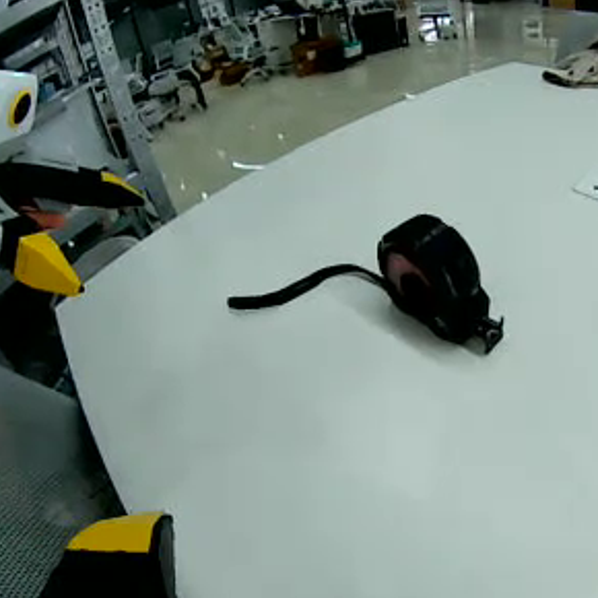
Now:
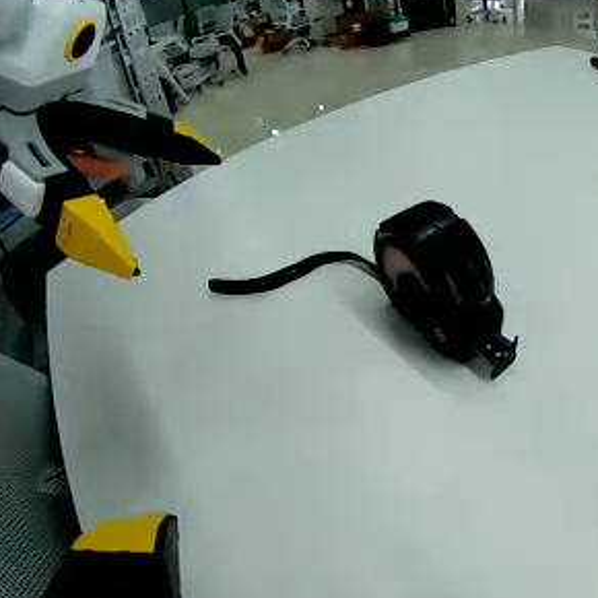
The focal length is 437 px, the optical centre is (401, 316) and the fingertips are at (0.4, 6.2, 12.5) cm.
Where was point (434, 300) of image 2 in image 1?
[434, 293]
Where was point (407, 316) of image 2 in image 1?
[409, 312]
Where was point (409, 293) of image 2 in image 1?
[412, 290]
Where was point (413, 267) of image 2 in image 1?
[415, 267]
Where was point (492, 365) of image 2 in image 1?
[485, 342]
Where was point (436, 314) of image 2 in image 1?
[435, 305]
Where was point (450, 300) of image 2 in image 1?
[447, 292]
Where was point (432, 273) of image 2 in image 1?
[431, 271]
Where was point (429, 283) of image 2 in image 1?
[430, 279]
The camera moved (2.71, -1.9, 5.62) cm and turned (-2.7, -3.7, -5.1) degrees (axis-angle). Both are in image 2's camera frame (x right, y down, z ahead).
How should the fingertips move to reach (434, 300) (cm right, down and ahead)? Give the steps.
Same point in image 1: (434, 293)
Lens distortion: small
Corrected for the turn = (434, 293) rotated by (2.7, 3.7, 5.1) degrees = (466, 276)
Disparity in x = 466 - 434 = 32 px
Pixels from centre = 466 - 401 = 65 px
Depth = (focal length * move right - pixels from centre * move ahead) / disparity = (437 * 2.71 - 65 * 5.62) / 32 = (1184.27 - 365.3) / 32 = 818.97 / 32 = 25.6 cm
Right of the camera = (x - centre x) * depth / focal length = (434 - 401) * 25.6 / 437 = 1.9 cm
Down from the camera = (y - centre y) * depth / focal length = (300 - 316) * 25.6 / 437 = -0.9 cm
From the fingertips = (right, down, depth) - fingertips = (1.9, -0.9, 25.6) - (0.4, 6.2, 12.5) = (1.5, -7.1, 13.1) cm
Between the fingers? no
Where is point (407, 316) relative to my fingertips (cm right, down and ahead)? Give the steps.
Same point in image 1: (409, 312)
Lens distortion: small
Corrected for the turn = (409, 312) rotated by (2.7, 3.7, 5.1) degrees = (439, 293)
Disparity in x = 439 - 407 = 32 px
Pixels from centre = 439 - 401 = 38 px
Depth = (focal length * move right - pixels from centre * move ahead) / disparity = (437 * 2.71 - 38 * 5.62) / 32 = (1184.27 - 213.56) / 32 = 970.71 / 32 = 30.3 cm
Right of the camera = (x - centre x) * depth / focal length = (407 - 401) * 30.3 / 437 = 0.4 cm
Down from the camera = (y - centre y) * depth / focal length = (316 - 316) * 30.3 / 437 = 0.0 cm
From the fingertips = (right, down, depth) - fingertips = (0.4, 0.0, 30.3) - (0.4, 6.2, 12.5) = (0.0, -6.2, 17.8) cm
Between the fingers? no
